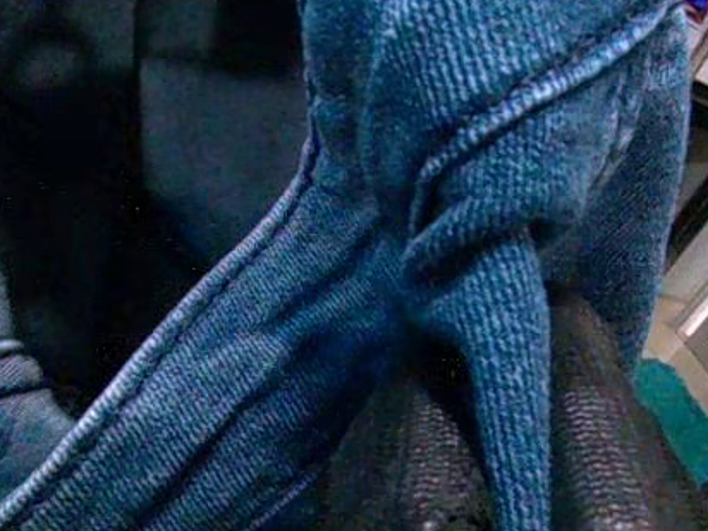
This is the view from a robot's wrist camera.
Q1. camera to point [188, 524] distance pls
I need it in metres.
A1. ~0.098 m

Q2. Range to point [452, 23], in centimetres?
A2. ~6.7 cm

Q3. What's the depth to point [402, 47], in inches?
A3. ~2.7 in

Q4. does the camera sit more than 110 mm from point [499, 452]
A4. no

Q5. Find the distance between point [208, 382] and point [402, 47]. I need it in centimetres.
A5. ~5.3 cm

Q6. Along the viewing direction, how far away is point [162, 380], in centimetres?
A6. ~9.6 cm

